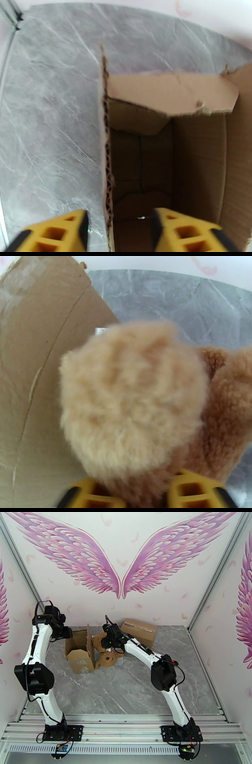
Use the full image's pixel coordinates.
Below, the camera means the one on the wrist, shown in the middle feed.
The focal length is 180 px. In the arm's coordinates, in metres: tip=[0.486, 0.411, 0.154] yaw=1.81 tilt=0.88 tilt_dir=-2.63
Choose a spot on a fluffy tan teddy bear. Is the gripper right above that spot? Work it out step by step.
Fluffy tan teddy bear: at (142, 409)
Where the gripper would land: (149, 468)
Offset right in the image ≈ 0.008 m (as if seen from straight overhead; perspective puts the point's pixel left of the landing spot)
Offset up in the image ≈ 0.028 m
Image right, in the arm's axes = (cos(yaw), sin(yaw)) = (cos(1.81), sin(1.81)) = (-0.237, 0.972)
Image up, in the arm's axes = (-sin(yaw), cos(yaw)) = (-0.972, -0.237)
Move = offset right × image right + offset up × image up = 0.008 × (-0.237, 0.972) + 0.028 × (-0.972, -0.237) = (-0.029, 0.001) m
Target = tip + move = (0.486, 0.411) + (-0.029, 0.001) = (0.457, 0.412) m
Length of the move = √((-0.029)² + 0.001²) = 0.029 m
Lined up (within 0.02 m)? 0.029 ≥ 0.02, so no
